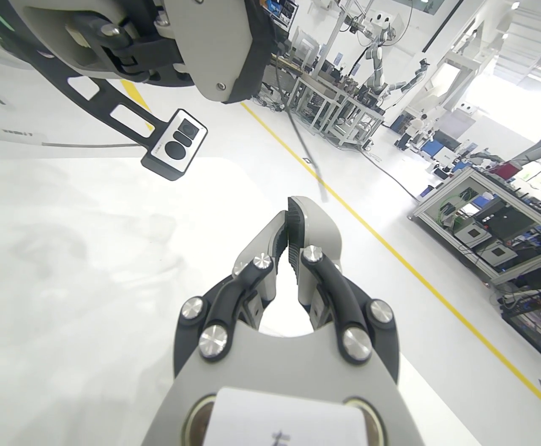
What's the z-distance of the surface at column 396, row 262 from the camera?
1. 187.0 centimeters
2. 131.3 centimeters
1.

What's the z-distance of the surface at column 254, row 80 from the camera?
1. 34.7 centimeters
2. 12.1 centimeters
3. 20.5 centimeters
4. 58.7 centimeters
2.

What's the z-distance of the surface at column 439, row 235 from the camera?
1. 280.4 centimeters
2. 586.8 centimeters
1.

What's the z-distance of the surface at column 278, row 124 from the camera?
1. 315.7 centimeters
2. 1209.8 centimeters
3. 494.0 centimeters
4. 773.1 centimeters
1.

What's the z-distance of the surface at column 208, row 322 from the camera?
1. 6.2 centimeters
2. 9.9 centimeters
1.

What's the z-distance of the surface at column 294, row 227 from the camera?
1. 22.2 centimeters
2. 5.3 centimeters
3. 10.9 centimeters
3.

